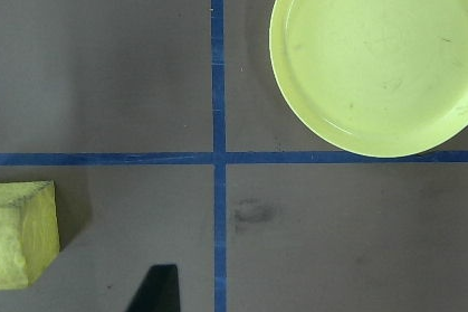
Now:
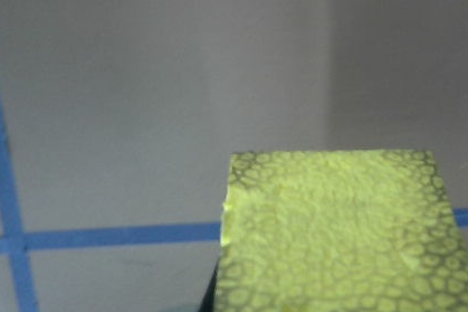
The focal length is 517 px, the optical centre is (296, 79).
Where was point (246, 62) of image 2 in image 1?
[60, 55]
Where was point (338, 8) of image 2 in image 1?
[112, 28]
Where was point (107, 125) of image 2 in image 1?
out of view
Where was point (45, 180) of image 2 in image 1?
out of view
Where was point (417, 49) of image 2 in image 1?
[156, 54]
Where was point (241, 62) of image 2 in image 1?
[57, 55]
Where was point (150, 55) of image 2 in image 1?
[6, 48]
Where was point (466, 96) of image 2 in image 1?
[185, 83]
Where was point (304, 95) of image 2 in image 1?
[93, 77]
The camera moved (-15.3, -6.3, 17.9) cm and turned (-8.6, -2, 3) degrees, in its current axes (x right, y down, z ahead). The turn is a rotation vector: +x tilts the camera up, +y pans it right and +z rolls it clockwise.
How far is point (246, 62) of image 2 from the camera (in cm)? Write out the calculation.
Same point in image 1: (60, 55)
Lens distortion: small
With the camera's turn undone = (60, 55) rotated by (8.6, 2, -3) degrees = (75, -11)
Parallax in x = 75 - 246 = -171 px
Pixels from centre = 75 - 296 = -221 px
Depth = (focal length × move right - pixels from centre × move ahead) / parallax = (517 × (-15.3) - (-221) × 17.9) / (-171) = (-7910.1 - (-3955.9)) / (-171) = -3954.2 / (-171) = 23.1 cm
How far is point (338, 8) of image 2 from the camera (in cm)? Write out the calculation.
Same point in image 1: (112, 28)
Lens distortion: small
With the camera's turn undone = (112, 28) rotated by (8.6, 2, -3) degrees = (123, -42)
Parallax in x = 123 - 338 = -215 px
Pixels from centre = 123 - 296 = -173 px
Depth = (focal length × move right - pixels from centre × move ahead) / parallax = (517 × (-15.3) - (-173) × 17.9) / (-215) = (-7910.1 - (-3096.7)) / (-215) = -4813.4 / (-215) = 22.4 cm
